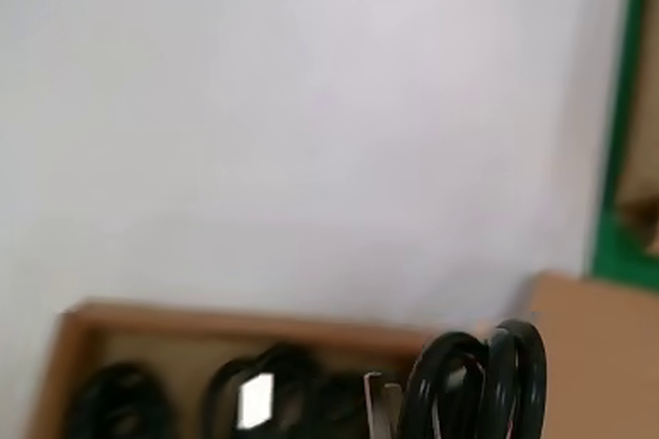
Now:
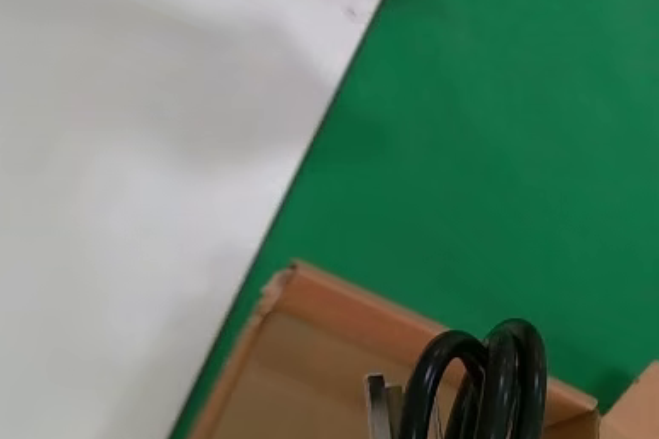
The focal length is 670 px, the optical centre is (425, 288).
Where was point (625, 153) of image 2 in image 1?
out of view
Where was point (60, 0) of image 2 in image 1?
out of view
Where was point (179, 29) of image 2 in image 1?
out of view
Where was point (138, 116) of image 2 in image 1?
out of view
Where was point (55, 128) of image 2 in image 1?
out of view
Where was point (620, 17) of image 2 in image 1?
out of view
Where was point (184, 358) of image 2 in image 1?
out of view
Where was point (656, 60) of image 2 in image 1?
out of view
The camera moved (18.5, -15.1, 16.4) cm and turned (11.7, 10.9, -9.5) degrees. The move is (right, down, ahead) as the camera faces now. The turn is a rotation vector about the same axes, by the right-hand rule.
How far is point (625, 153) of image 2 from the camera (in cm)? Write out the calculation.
Match in image 1: out of view, so can't triangulate
Estimated depth: about 49.6 cm
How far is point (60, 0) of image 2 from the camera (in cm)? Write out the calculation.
Match in image 1: out of view, so can't triangulate
Estimated depth: about 34.6 cm
